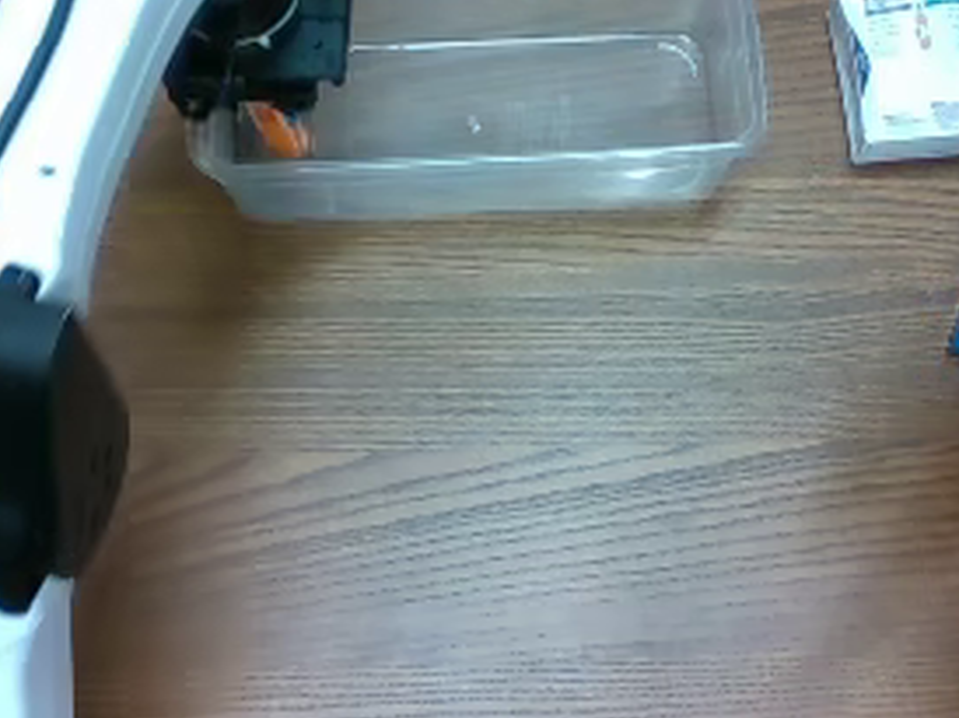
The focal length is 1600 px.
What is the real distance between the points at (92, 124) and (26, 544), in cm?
13.3
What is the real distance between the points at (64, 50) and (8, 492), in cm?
13.9
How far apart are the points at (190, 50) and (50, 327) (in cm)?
28.3
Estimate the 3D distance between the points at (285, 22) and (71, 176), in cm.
23.0
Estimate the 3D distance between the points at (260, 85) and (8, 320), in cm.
28.2
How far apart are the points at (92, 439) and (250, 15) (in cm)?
23.1
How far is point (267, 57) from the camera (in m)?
0.723
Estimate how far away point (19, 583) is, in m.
0.517
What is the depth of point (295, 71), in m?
0.721
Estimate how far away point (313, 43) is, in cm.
72.6
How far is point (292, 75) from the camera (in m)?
0.720
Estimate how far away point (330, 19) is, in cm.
73.1
